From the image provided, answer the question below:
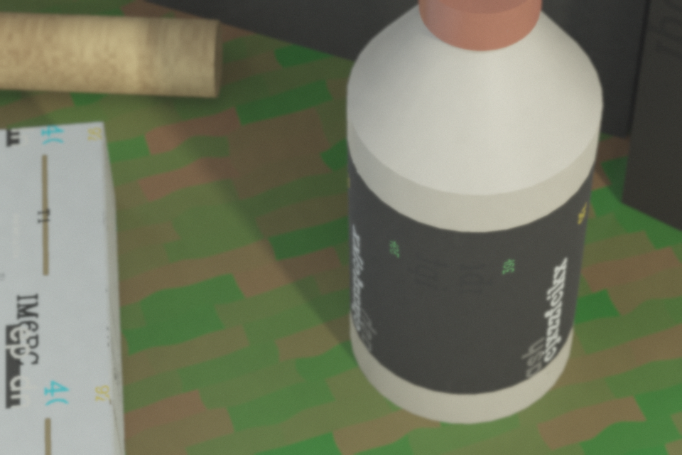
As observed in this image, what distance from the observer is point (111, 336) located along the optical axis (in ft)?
1.94

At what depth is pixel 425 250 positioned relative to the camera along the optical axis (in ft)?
1.81

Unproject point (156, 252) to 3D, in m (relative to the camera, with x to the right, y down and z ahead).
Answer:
(-0.057, 0.008, 0.652)

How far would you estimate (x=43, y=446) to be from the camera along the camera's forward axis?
56.4 cm

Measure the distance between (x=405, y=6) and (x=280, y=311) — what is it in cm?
10.7

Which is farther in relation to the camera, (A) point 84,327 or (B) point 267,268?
(B) point 267,268

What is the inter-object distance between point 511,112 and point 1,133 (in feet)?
0.59

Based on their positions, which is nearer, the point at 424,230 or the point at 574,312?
the point at 424,230

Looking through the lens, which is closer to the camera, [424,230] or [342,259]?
[424,230]

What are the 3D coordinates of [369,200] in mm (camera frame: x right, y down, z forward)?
(7, -7, 553)

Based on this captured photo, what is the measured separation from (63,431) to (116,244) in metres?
0.10

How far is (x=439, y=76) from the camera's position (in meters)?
0.52

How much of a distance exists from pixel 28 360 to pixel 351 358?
0.10 meters

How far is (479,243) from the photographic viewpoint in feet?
1.79

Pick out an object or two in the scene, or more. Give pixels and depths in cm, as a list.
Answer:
- bottle (468,205): 53.2 cm

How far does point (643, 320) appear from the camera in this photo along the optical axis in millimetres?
634

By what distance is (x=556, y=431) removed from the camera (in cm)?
61.0

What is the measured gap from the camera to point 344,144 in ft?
2.22
